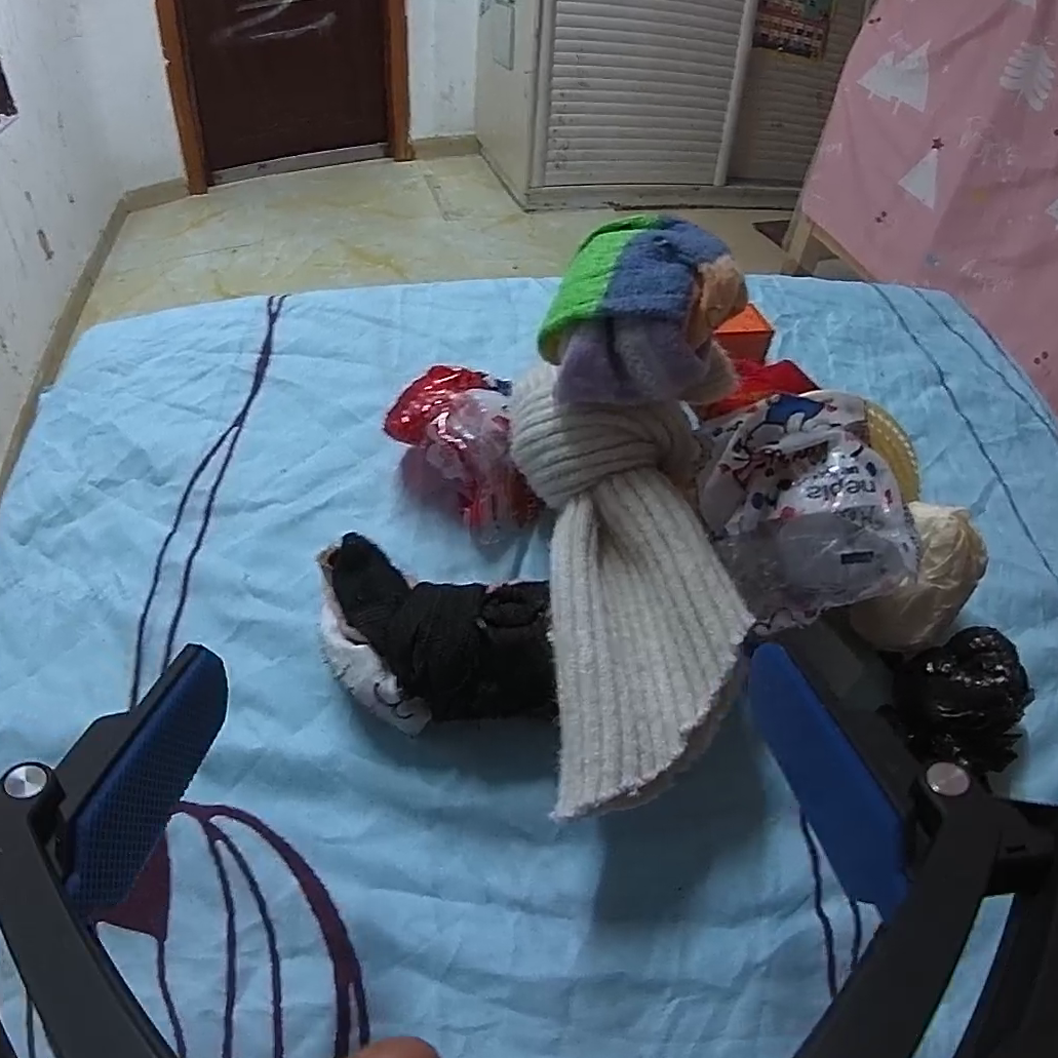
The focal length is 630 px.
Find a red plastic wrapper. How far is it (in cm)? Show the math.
Pixel: (454, 414)
Edge pixels: (420, 376), (538, 513)
Size in pixels = √((538 - 420)² + (513 - 376)²) = 181 px
Actual size ≈ 6.5 cm
Distance = focal length × actual size / size in pixels = 630 × 6.5 / 181 = 22.6 cm
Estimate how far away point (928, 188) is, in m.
1.124
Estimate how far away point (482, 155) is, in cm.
229.9
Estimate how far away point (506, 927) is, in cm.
13.2
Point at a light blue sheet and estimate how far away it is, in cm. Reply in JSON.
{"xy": [641, 955], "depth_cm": 12.5}
